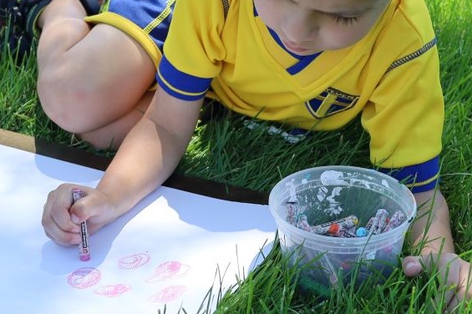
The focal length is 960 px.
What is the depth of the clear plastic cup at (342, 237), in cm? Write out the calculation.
Opposite edges: (268, 206), (416, 206)
Real span ~ 24.7 cm
Span in pixels = 416 - 268 = 148 px
Distance from the camera = focal length * real span / span in pixels = 960 * 24.7 / 148 = 160.2 cm
